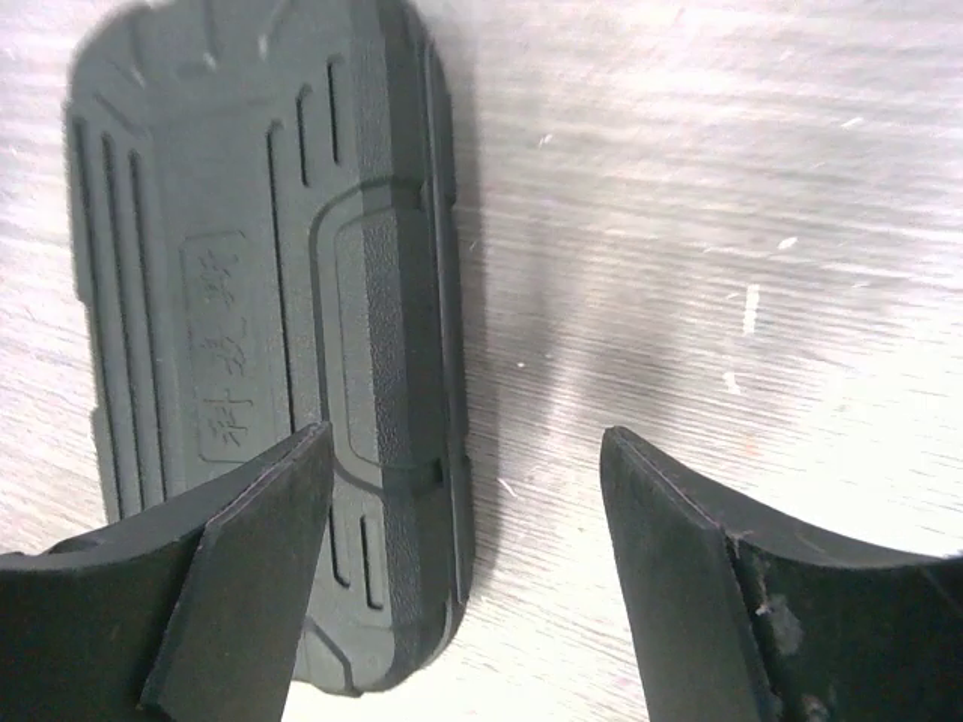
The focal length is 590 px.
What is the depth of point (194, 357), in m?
0.21
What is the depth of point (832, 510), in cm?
20.3
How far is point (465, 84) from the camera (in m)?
0.23
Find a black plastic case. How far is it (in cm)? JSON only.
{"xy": [262, 164], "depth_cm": 19.1}
